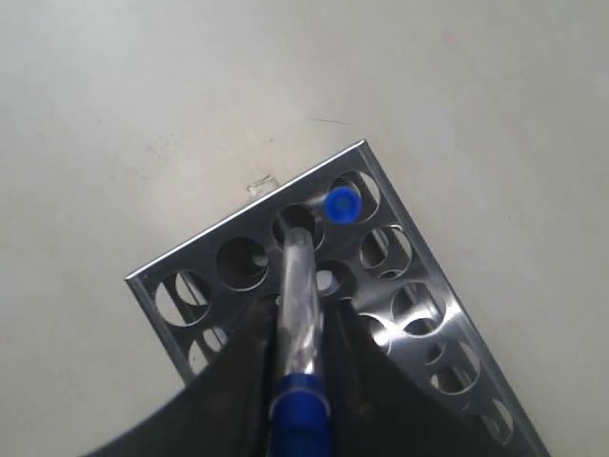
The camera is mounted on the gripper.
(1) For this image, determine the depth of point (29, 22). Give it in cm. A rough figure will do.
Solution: 27 cm
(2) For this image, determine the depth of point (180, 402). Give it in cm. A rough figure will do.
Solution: 7 cm
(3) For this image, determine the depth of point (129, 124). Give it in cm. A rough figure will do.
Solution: 27 cm
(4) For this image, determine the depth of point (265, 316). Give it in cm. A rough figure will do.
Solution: 10 cm
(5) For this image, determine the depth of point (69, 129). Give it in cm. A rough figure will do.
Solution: 27 cm
